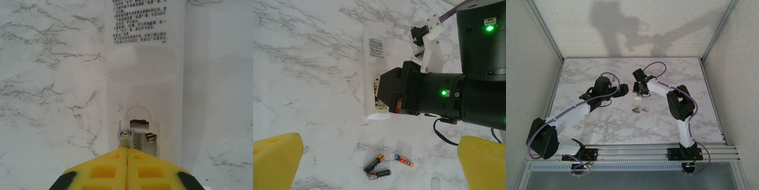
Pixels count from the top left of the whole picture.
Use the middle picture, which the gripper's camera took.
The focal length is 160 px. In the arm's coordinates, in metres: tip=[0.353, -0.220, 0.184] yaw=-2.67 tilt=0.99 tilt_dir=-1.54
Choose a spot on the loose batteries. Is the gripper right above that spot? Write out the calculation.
Loose batteries: pixel (379, 173)
Spot straight below the gripper: (318, 145)
Gap right in the image ≈ 0.105 m
Gap up in the image ≈ -0.042 m
Image right, in the arm's axes = (cos(yaw), sin(yaw)) = (cos(-2.67), sin(-2.67)) = (-0.891, -0.454)
Image up, in the arm's axes = (-sin(yaw), cos(yaw)) = (0.454, -0.891)
Move = gap right × image right + gap up × image up = 0.105 × (-0.891, -0.454) + (-0.042) × (0.454, -0.891) = (-0.113, -0.010) m
Goal = tip + move = (0.353, -0.220) + (-0.113, -0.010) = (0.240, -0.230) m
Length of the move = √((-0.113)² + (-0.010)²) = 0.113 m
Lined up (within 0.02 m)? 0.113 ≥ 0.02, so no
